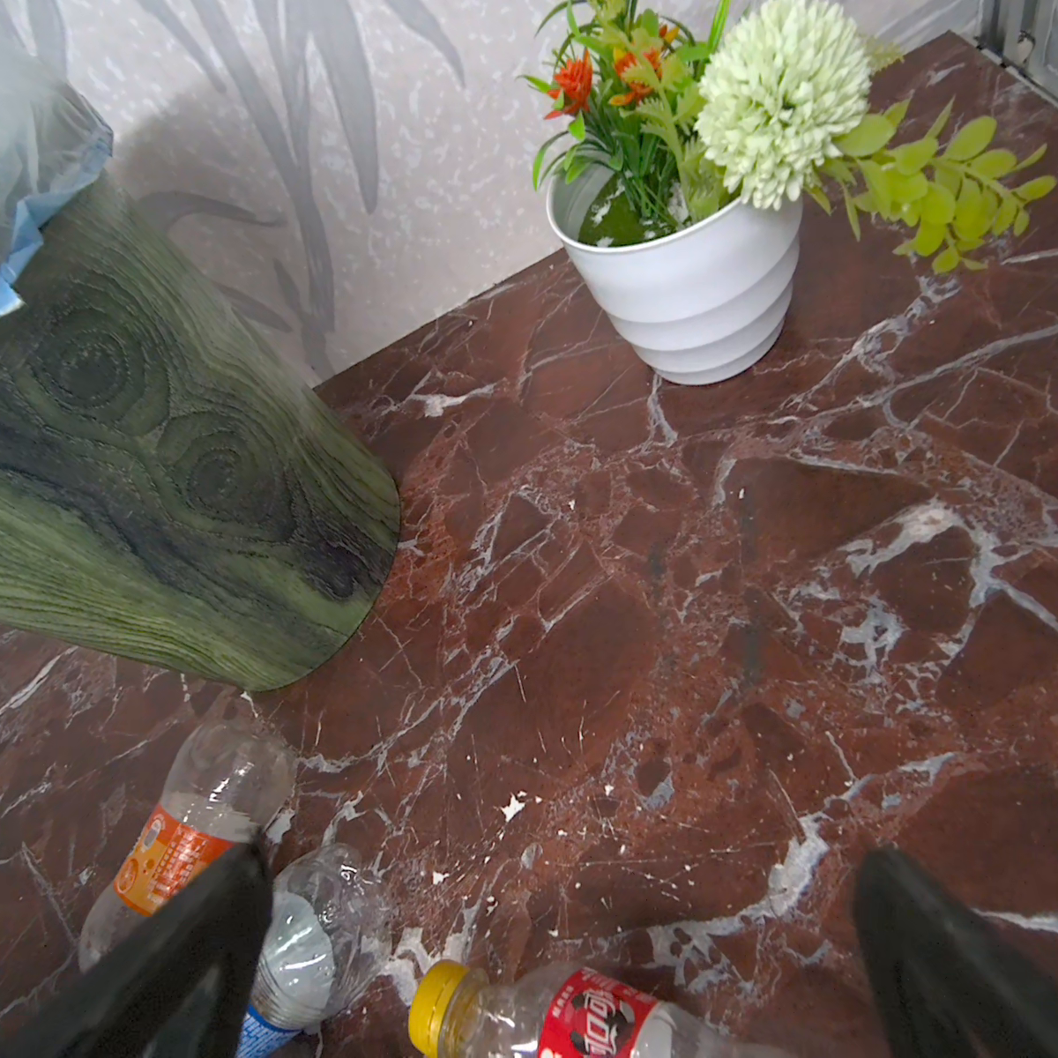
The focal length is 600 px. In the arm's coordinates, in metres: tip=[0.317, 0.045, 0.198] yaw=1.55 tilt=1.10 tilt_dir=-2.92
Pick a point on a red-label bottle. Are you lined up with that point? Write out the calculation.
Red-label bottle: at (581, 1012)
Spot straight below the gripper: (751, 916)
Offset right in the image ~ -0.053 m
Offset up in the image ~ -0.027 m
Image right, in the arm's axes = (cos(yaw), sin(yaw)) = (cos(1.55), sin(1.55)) = (0.021, 1.000)
Image up, in the arm's axes = (-sin(yaw), cos(yaw)) = (-1.000, 0.021)
Move = offset right * image right + offset up * image up = -0.053 * (0.021, 1.000) + (-0.027) * (-1.000, 0.021) = (0.026, -0.054) m
Goal = tip + move = (0.317, 0.045) + (0.026, -0.054) = (0.343, -0.009) m
Distance to move = sqrt(0.026**2 + (-0.054)**2) = 0.060 m
Lined up (within 0.02 m)? 0.060 >= 0.02, so no
